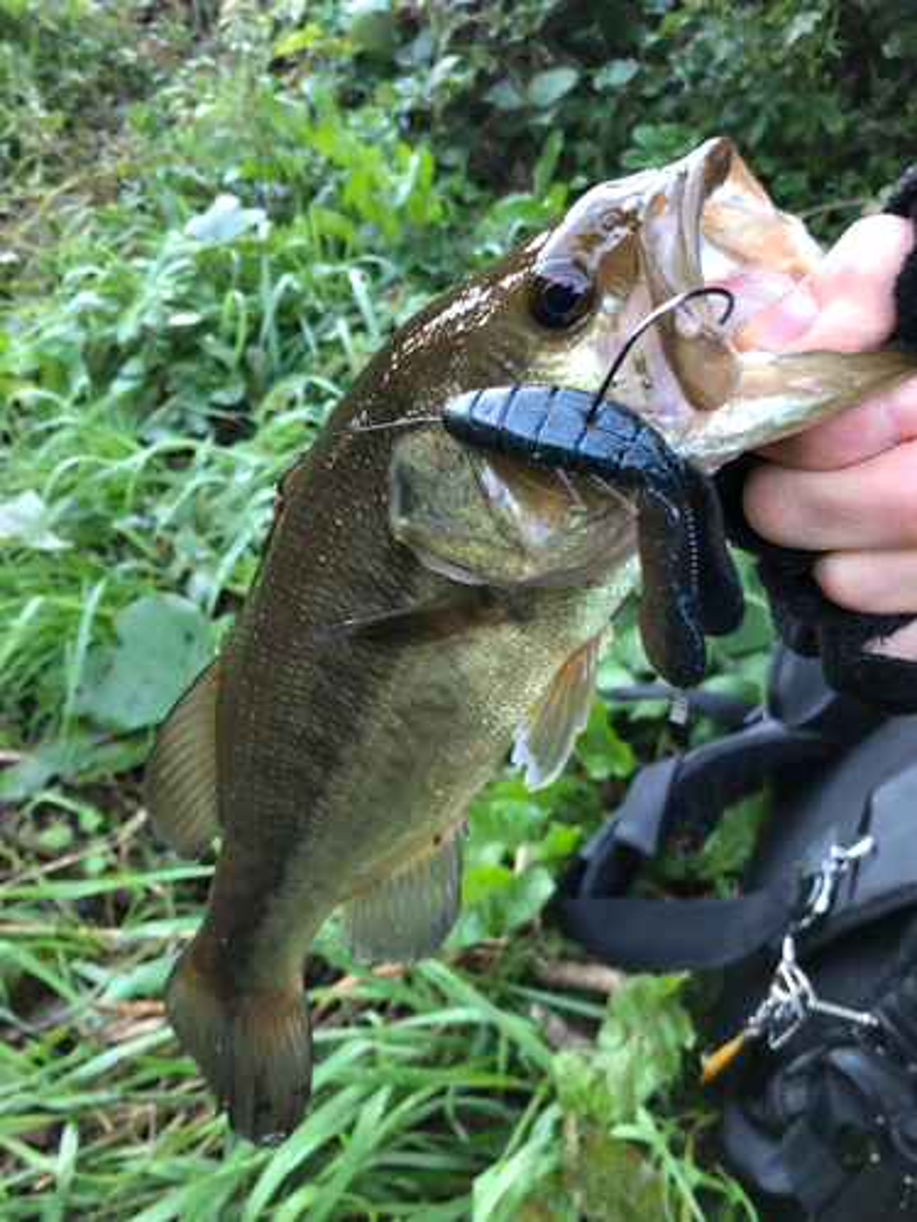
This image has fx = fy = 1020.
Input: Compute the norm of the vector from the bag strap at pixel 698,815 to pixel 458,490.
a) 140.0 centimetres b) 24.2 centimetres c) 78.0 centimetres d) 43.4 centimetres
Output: b)
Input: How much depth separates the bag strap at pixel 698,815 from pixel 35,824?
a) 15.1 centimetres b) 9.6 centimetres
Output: b)
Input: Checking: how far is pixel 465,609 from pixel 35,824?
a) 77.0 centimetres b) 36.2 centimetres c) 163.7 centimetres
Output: b)
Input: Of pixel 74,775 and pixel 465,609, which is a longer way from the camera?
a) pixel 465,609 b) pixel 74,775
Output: b)
